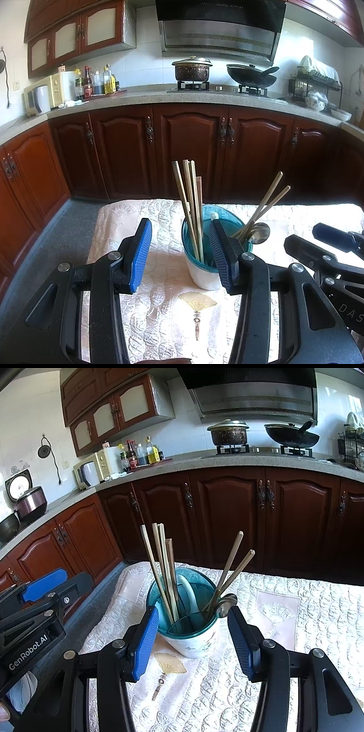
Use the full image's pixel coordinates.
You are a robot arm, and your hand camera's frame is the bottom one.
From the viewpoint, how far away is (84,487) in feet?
4.502

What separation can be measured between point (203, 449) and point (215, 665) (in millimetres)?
1446

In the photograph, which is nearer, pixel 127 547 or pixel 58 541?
pixel 58 541

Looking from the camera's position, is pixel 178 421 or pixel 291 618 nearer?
pixel 291 618

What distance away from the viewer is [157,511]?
1.103 meters

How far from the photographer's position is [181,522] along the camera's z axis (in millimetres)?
1077

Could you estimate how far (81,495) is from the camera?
43.02 inches

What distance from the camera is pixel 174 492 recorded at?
974 millimetres

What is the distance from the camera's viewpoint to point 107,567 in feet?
4.599

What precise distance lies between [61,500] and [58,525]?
1.499 feet

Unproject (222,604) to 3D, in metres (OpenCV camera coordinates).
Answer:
(0.059, 0.079, 0.237)

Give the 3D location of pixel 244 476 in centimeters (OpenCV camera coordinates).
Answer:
(30.0, -36.8, 75.5)

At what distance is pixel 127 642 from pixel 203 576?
22.4 cm

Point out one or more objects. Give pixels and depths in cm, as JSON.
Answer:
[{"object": "teal-rimmed white holder cup", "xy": [189, 637], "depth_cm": 22.0}]

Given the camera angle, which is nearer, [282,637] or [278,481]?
[282,637]

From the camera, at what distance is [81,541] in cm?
115.0

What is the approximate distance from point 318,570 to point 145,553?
1.269m

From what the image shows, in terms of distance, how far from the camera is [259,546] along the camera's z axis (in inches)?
36.86
